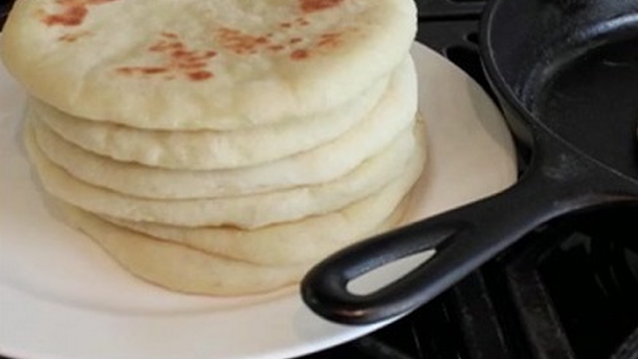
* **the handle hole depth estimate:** 27 inches
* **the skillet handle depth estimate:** 24 inches
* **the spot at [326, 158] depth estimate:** 27 inches
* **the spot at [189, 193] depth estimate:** 26 inches
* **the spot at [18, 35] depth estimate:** 27 inches
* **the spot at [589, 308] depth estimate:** 29 inches
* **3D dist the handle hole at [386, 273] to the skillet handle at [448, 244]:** 3 inches
